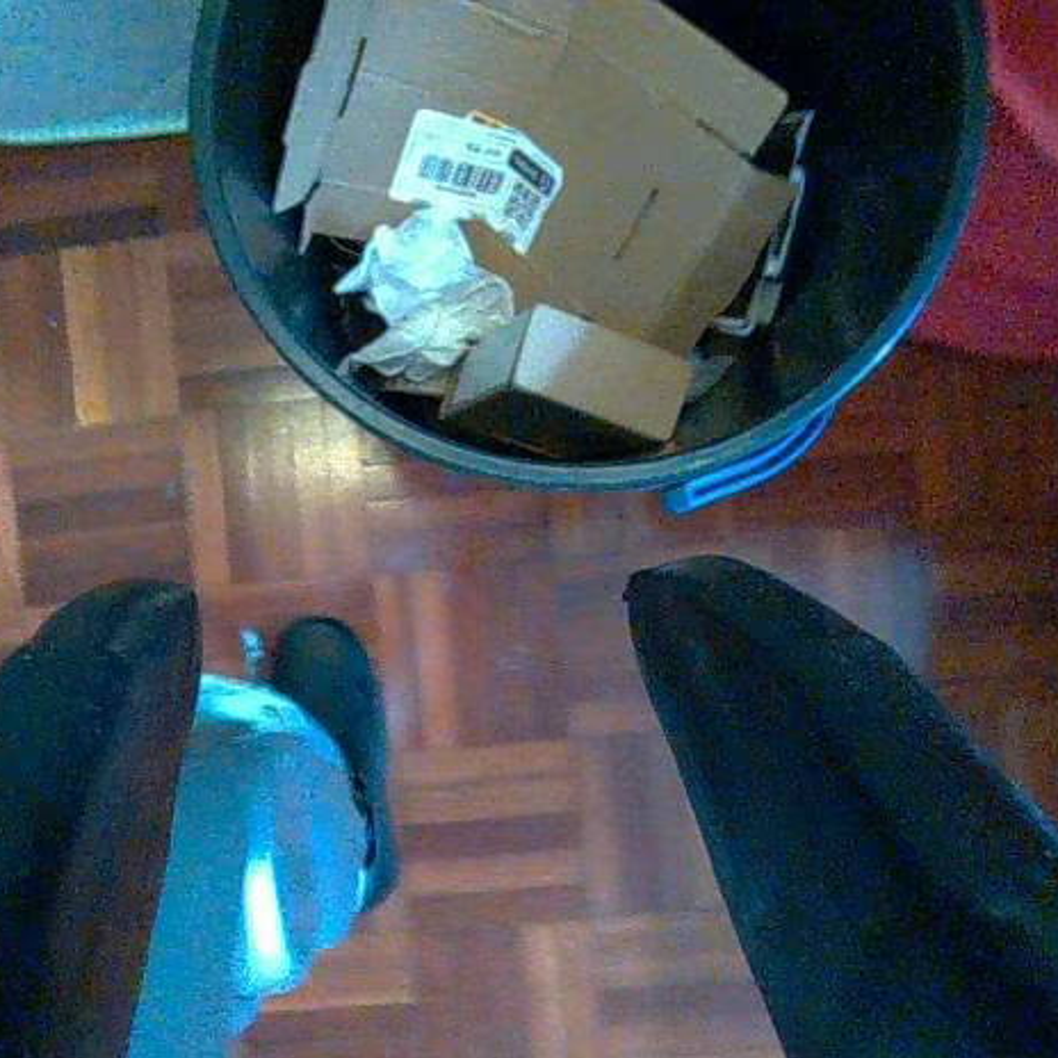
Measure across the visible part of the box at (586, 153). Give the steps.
Real span: about 21.4 cm
Endpoints: (304, 71), (784, 211)
Apparent span = sqrt((784 - 304)^2 + (211 - 71)^2) = 500 px
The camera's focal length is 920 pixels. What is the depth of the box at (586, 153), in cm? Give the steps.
Depth = focal length * real span / apparent span = 920 * 21.4 / 500 = 39.4 cm
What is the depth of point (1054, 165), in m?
0.363
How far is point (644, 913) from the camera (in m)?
0.634
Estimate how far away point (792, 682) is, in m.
0.073
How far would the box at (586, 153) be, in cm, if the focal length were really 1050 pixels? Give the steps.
Depth = focal length * real span / apparent span = 1050 * 21.4 / 500 = 44.9 cm
